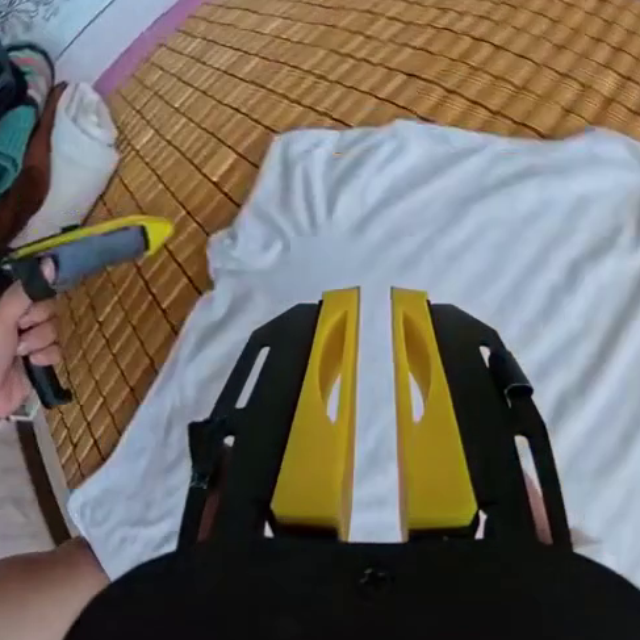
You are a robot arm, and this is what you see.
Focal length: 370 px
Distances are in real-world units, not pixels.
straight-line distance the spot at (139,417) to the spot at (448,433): 0.297 metres
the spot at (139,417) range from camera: 0.297 metres
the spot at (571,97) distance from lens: 0.220 metres
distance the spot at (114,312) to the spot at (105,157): 0.197 metres
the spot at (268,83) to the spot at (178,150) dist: 0.126 metres
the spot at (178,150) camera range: 0.380 metres
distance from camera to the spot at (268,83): 0.350 metres
